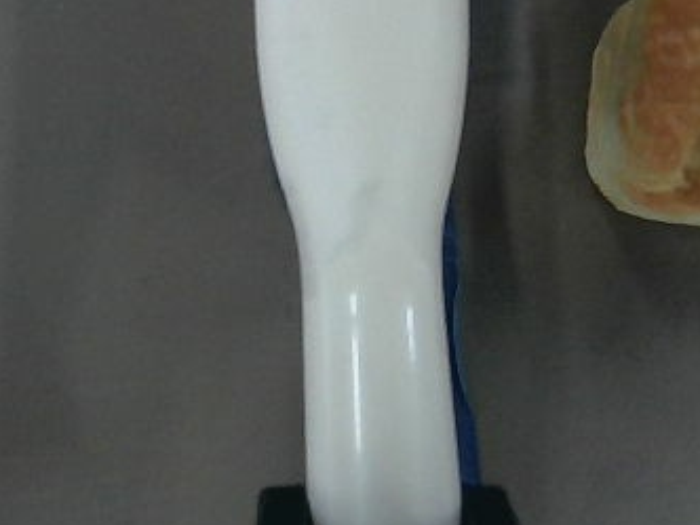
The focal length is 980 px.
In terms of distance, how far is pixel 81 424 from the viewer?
0.718 ft

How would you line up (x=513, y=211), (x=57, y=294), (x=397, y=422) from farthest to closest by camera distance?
(x=513, y=211)
(x=57, y=294)
(x=397, y=422)

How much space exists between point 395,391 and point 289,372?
0.250ft

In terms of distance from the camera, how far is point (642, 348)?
0.801 ft

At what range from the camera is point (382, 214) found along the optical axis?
0.162m

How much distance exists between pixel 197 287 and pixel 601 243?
99mm

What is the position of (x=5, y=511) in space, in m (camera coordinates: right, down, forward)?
(-0.076, 0.055, 0.215)

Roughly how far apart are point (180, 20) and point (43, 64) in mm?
34

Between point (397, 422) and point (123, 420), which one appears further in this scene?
point (123, 420)

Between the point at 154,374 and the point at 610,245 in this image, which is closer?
the point at 154,374

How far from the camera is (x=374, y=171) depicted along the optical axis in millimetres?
162

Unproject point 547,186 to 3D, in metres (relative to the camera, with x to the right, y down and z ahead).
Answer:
(0.048, -0.019, 0.242)

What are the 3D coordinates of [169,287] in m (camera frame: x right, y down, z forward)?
(-0.041, 0.006, 0.224)

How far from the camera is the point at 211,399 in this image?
8.84 inches

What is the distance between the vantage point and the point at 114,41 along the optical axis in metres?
0.225

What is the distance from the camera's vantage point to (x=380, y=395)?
15.5 cm

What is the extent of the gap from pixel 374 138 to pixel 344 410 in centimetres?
4.5

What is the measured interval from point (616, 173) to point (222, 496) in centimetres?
11.5

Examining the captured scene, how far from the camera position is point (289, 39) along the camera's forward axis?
0.165 metres

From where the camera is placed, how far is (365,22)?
0.536 ft

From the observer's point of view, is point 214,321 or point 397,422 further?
point 214,321

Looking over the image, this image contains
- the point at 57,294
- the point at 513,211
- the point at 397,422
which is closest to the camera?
the point at 397,422

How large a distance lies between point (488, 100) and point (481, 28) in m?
0.018
